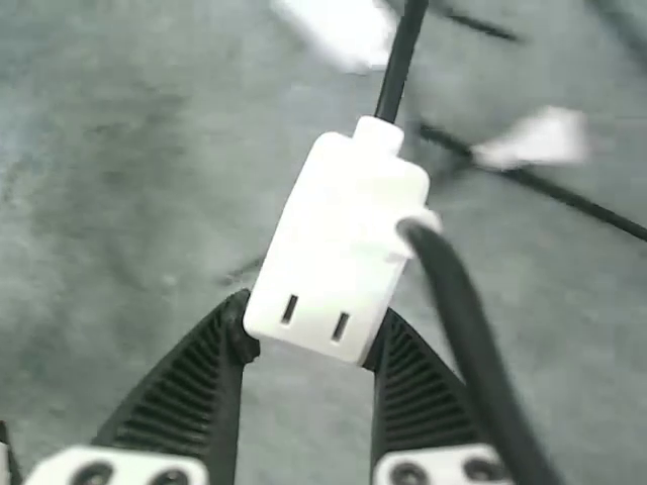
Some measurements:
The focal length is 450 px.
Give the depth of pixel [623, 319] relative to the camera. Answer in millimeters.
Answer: 224
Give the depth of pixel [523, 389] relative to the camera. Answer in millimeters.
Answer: 230
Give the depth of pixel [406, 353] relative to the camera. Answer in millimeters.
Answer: 107
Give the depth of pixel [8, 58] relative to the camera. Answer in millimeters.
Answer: 207
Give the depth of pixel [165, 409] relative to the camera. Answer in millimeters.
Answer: 87
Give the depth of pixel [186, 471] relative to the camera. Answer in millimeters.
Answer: 73
